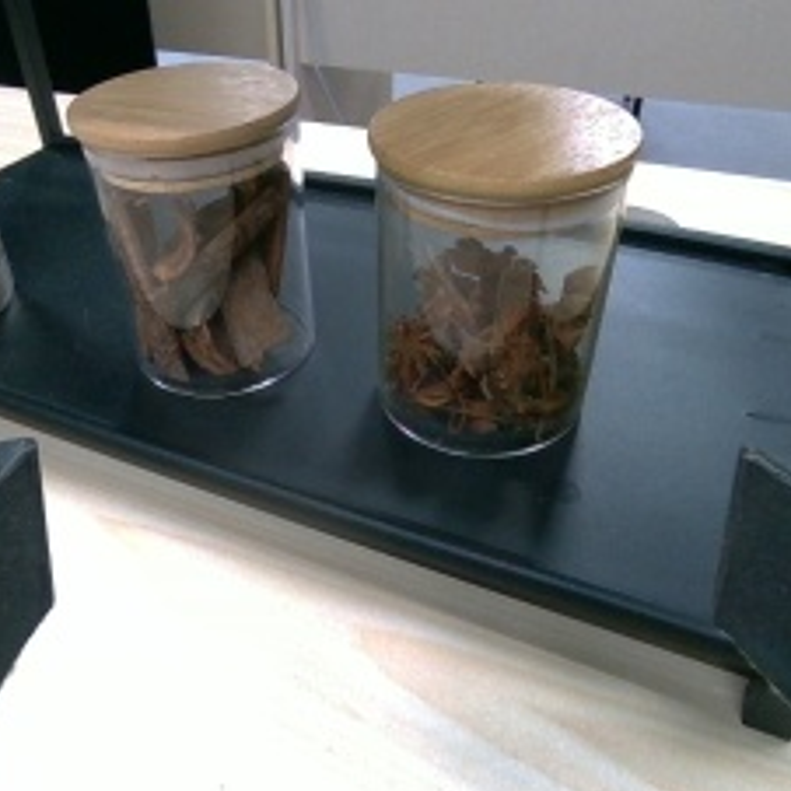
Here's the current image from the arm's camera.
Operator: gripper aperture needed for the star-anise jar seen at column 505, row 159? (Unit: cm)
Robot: 6.0 cm.
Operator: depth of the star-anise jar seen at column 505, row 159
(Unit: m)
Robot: 0.178 m.
